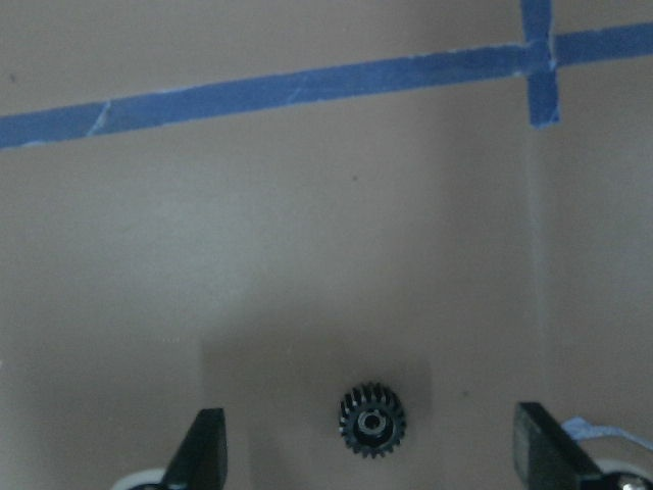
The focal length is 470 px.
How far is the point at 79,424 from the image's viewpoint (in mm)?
160

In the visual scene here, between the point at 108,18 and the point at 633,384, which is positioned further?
the point at 633,384

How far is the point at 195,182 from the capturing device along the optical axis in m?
0.151

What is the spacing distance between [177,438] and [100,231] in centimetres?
7.4

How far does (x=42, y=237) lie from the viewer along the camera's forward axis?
15.1 cm

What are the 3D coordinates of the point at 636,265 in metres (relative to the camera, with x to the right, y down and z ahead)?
(0.103, 0.006, 0.159)

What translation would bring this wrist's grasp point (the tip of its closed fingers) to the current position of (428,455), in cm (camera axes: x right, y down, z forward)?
(2.2, 1.5, 0.5)

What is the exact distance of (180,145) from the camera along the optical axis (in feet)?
0.489

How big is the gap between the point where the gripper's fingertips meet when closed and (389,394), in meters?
0.011

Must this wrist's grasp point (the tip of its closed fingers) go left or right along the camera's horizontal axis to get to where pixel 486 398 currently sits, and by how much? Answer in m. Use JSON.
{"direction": "right", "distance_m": 0.042}

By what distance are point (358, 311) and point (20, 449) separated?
0.408ft

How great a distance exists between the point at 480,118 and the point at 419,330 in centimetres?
7.1

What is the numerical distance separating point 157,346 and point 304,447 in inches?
2.39

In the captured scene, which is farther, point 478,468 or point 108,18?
point 478,468

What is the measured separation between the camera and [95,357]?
157 millimetres

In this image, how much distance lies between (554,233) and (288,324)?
0.305ft

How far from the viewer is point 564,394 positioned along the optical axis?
0.163 meters

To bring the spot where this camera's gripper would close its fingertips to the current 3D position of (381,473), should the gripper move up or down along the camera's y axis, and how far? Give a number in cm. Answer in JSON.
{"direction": "down", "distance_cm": 2.2}

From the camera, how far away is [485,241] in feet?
0.511

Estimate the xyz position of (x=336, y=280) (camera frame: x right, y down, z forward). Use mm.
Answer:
(2, 11, 156)

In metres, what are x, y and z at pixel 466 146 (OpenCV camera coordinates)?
(0.044, -0.032, 0.152)

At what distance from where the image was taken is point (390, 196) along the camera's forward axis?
153 millimetres

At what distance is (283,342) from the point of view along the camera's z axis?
158 millimetres

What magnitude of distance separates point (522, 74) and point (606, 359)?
0.100m
